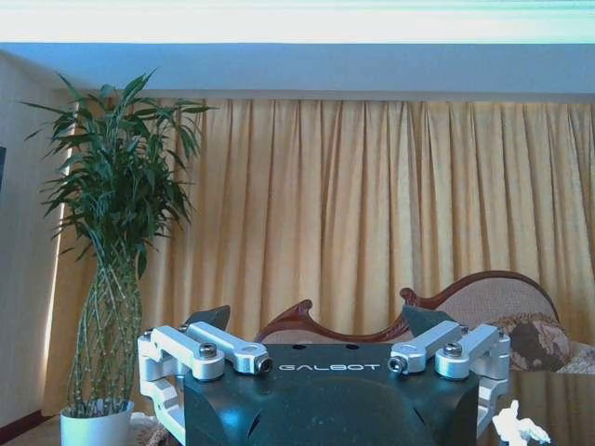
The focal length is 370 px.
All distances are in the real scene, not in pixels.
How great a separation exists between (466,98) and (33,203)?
311.2cm

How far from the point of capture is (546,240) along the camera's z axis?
2576mm

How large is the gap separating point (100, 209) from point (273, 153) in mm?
1273

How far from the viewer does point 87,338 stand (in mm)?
1840

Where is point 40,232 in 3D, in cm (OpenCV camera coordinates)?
(-175.2, 3.0, 245.7)

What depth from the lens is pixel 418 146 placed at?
107.08 inches

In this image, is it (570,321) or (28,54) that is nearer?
(28,54)

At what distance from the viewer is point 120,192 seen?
1.875 meters

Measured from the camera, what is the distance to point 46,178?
2497 millimetres

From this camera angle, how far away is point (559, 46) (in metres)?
1.931

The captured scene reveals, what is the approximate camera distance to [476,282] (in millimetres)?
2013

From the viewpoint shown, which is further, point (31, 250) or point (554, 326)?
point (31, 250)

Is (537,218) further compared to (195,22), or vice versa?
(537,218)

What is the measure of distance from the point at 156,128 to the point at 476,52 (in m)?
1.832

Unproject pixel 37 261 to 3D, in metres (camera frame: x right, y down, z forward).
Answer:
(-1.754, 0.223, 2.434)

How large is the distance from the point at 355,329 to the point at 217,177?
1.465 m

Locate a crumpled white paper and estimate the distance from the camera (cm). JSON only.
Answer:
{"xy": [518, 427], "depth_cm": 45.4}

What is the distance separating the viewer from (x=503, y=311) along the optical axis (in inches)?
75.04
